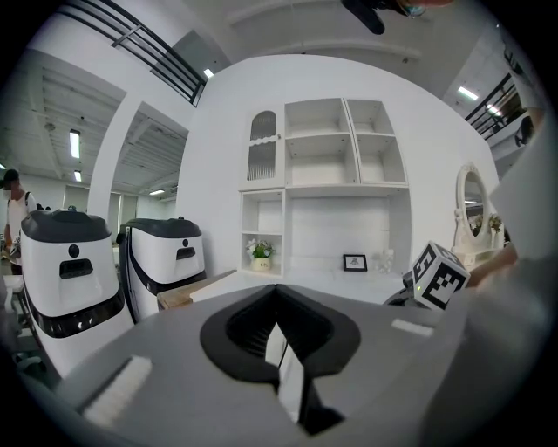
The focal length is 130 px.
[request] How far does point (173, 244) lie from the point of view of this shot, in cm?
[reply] 71.3 cm
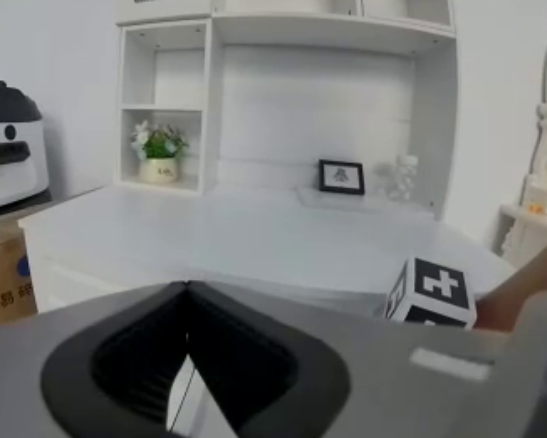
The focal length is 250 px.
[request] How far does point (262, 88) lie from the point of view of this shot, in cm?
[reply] 81.8 cm
